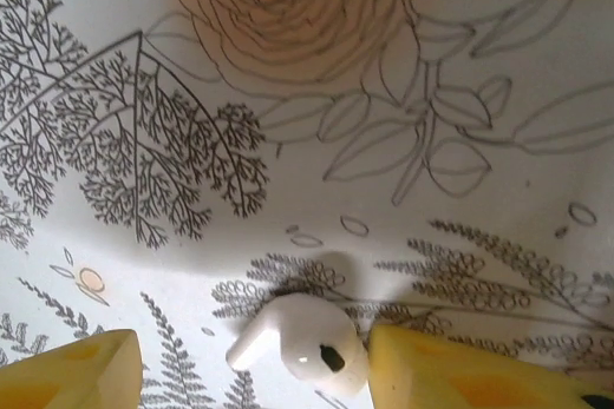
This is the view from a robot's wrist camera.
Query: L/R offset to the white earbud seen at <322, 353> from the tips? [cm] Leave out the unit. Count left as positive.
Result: -1.3
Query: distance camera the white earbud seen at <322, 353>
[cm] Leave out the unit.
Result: 8.9
